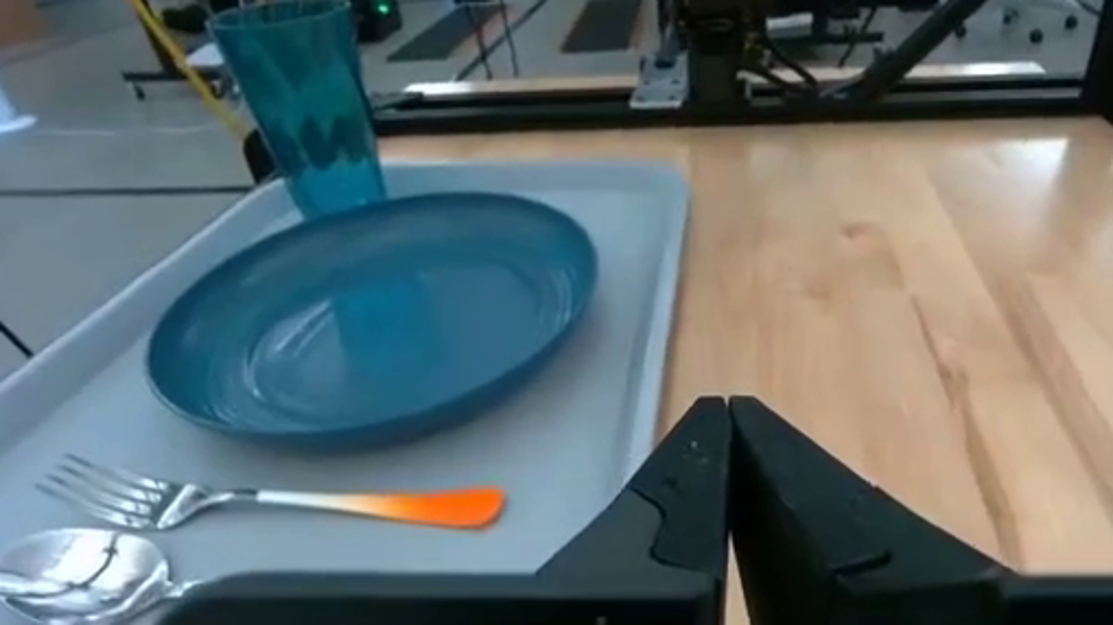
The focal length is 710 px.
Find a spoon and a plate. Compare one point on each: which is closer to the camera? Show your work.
Spoon: at (77, 580), depth ≈ 27.5 cm
Plate: at (388, 313), depth ≈ 44.3 cm
Comparison: 27.5 < 44.3
Answer: spoon
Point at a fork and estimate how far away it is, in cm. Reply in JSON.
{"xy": [141, 503], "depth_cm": 32.2}
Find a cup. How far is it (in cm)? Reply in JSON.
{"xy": [287, 40], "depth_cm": 46.0}
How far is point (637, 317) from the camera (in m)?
0.429
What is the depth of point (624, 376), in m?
0.382
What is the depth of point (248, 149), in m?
0.651
